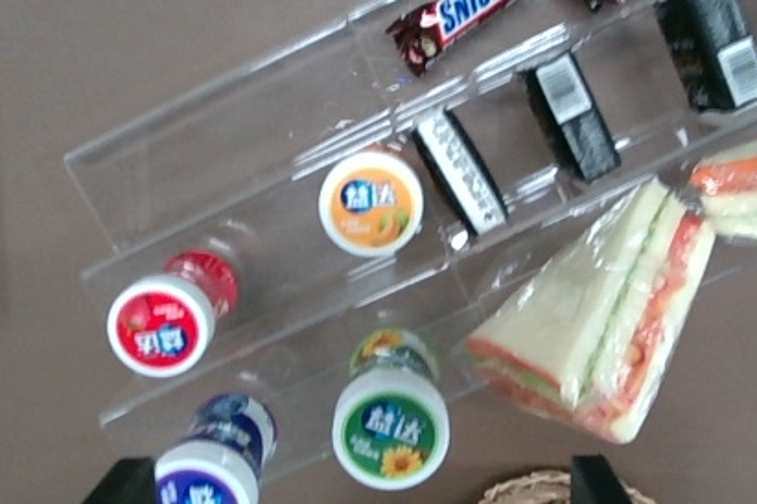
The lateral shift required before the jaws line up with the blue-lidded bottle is 90 mm left.
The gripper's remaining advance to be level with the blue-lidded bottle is 170 mm.
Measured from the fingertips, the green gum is 180 mm away.
